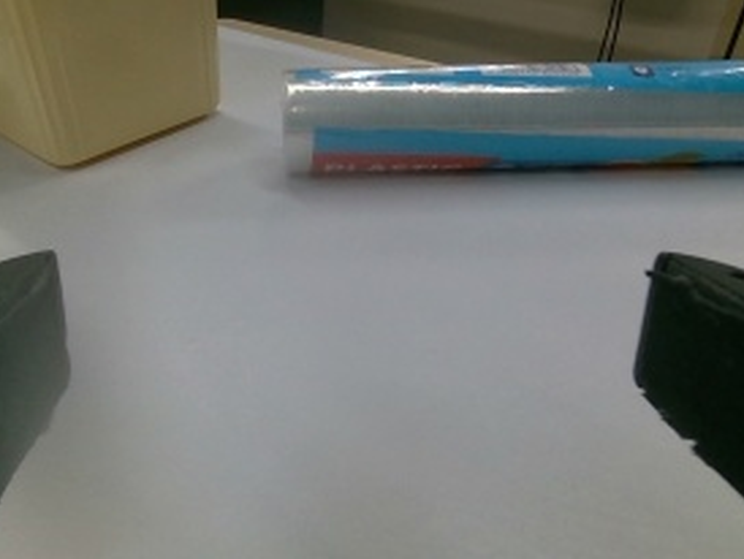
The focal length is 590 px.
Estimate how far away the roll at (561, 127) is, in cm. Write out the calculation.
True span ≈ 5.6 cm
Opposite edges: (560, 63), (563, 164)
Span in pixels = √((563 - 560)² + (164 - 63)²) = 101 px
Depth = focal length × true span / span in pixels = 590 × 5.6 / 101 = 32.7 cm
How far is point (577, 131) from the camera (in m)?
0.327
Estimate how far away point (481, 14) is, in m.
1.776
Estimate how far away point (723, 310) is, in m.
0.069
